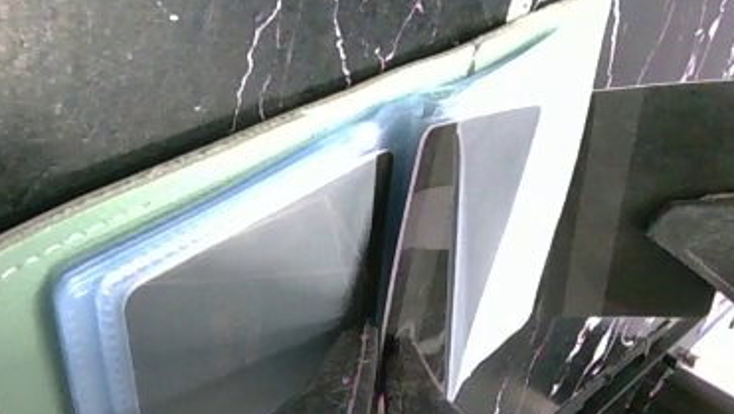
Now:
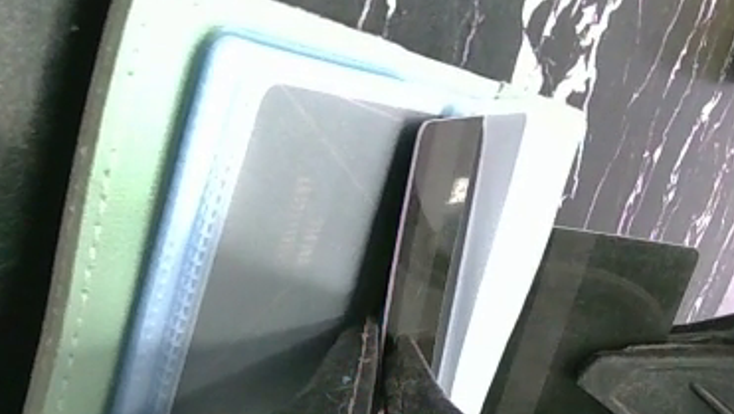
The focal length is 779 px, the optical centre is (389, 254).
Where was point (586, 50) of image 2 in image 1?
out of view
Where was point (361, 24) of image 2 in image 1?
out of view
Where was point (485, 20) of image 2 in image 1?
out of view
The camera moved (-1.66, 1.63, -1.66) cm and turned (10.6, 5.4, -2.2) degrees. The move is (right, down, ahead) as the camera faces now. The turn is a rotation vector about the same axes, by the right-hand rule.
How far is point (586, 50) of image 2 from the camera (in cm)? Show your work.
Same point in image 1: out of view, so can't triangulate
Depth ≈ 20.6 cm
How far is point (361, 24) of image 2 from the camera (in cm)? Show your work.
Same point in image 1: out of view, so can't triangulate
Depth ≈ 12.7 cm
